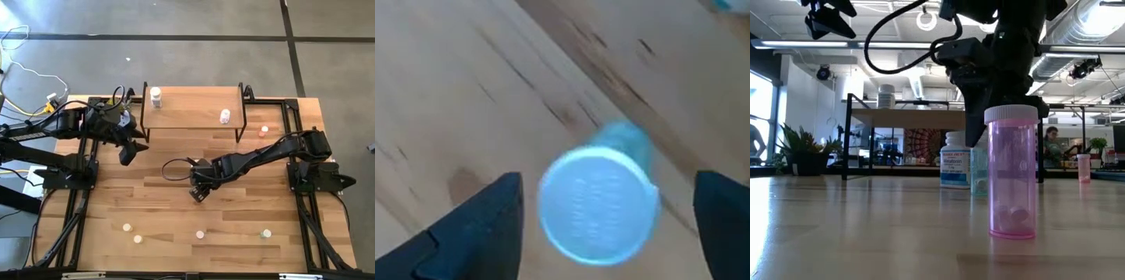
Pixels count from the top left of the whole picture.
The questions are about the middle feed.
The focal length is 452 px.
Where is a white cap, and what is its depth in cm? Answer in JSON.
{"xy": [598, 206], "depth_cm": 10.1}
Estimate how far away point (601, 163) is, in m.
0.100
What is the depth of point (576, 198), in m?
0.101
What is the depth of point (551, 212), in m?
0.102
